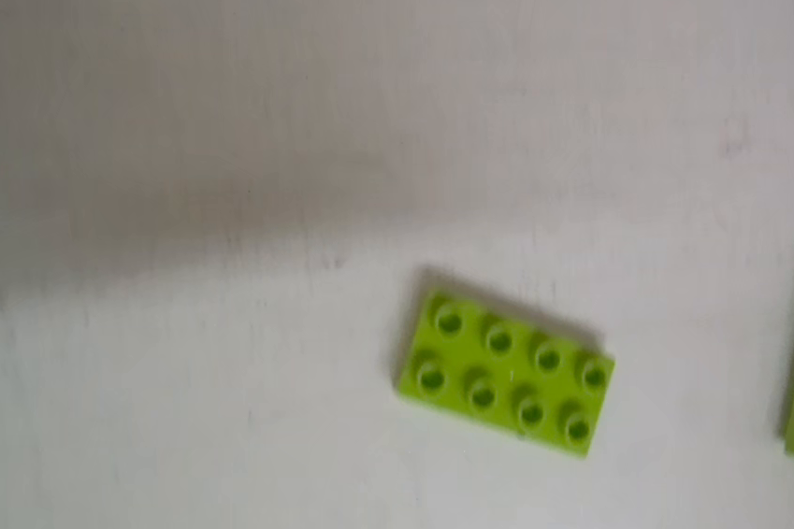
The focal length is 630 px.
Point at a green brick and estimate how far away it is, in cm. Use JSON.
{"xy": [521, 379], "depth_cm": 18.8}
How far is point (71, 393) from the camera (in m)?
0.166
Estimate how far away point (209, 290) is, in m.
0.174
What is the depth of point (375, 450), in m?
0.188
